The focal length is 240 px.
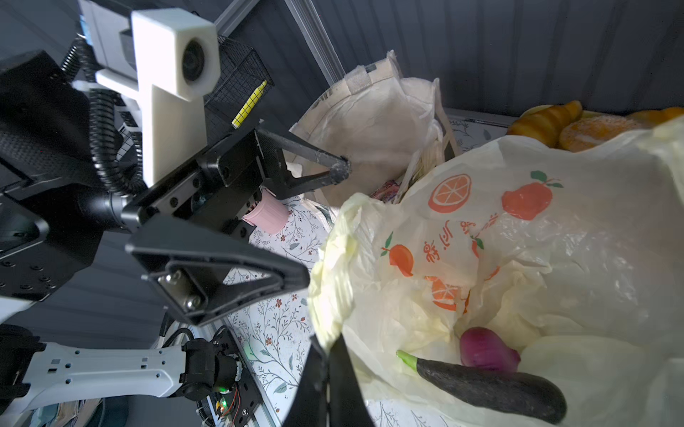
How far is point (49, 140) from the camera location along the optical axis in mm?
141

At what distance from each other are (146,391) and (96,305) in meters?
0.357

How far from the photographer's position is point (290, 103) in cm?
73.7

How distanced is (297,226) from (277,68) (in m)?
0.421

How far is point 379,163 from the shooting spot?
0.544 m

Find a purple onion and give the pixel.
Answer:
[485, 351]

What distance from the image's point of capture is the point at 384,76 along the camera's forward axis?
1.296 ft

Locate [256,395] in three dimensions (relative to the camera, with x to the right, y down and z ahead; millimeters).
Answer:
(-149, 360, 490)

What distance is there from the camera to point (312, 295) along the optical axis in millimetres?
94

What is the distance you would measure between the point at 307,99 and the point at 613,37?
25.62 inches

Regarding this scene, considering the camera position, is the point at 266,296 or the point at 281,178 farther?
the point at 281,178

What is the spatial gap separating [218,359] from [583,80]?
816 mm

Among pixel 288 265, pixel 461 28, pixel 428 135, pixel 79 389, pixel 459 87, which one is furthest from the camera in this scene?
pixel 459 87

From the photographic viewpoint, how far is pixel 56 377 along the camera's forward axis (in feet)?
1.024

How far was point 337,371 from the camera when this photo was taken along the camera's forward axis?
0.236ft

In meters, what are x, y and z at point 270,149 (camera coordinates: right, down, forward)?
(-0.050, -0.046, 0.200)

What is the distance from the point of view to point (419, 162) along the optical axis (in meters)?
0.294

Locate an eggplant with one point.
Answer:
(492,388)

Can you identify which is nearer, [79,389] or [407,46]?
[79,389]
